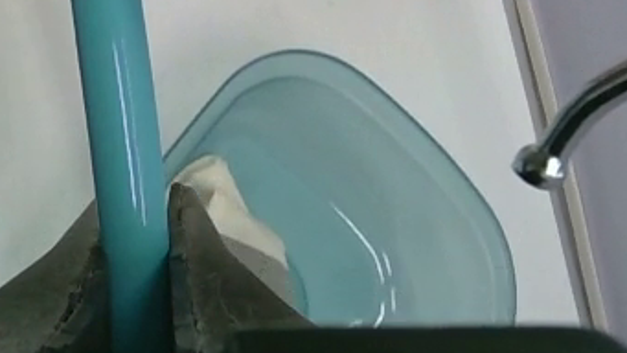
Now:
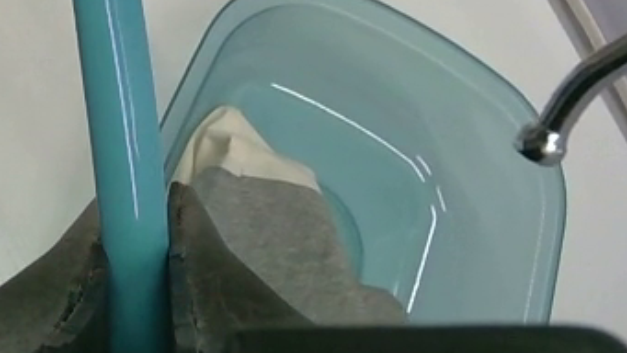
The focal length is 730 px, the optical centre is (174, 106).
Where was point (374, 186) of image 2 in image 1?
[333, 269]
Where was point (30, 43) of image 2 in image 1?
[41, 46]
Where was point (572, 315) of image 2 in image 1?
out of view
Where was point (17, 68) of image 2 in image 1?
[22, 68]
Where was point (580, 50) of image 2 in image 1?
hidden
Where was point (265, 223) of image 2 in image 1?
hidden
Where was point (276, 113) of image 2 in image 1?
[260, 175]
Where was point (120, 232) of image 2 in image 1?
on the gripper
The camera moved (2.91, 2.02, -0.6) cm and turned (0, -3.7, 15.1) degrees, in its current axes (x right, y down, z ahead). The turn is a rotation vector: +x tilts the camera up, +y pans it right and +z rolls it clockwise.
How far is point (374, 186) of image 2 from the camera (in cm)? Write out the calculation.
In image 1: (333, 269)
Lens distortion: small
Without the rotation = (333, 269) rotated by (0, 3.7, -15.1) degrees = (421, 218)
Disparity in x = 421 - 374 = 47 px
Pixels from centre = 421 - 174 = 247 px
Depth = (focal length * move right - pixels from centre * move ahead) / disparity = (730 * 2.91 - 247 * (-0.6)) / 47 = (2124.3 - (-148.2)) / 47 = 2272.5 / 47 = 48.4 cm
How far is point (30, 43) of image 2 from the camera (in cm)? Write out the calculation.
In image 1: (41, 46)
Lens distortion: small
Without the rotation = (41, 46) rotated by (0, 3.7, -15.1) degrees = (78, 77)
Disparity in x = 78 - 30 = 48 px
Pixels from centre = 78 - 174 = -96 px
Depth = (focal length * move right - pixels from centre * move ahead) / disparity = (730 * 2.91 - (-96) * (-0.6)) / 48 = (2124.3 - 57.6) / 48 = 2066.7 / 48 = 43.1 cm
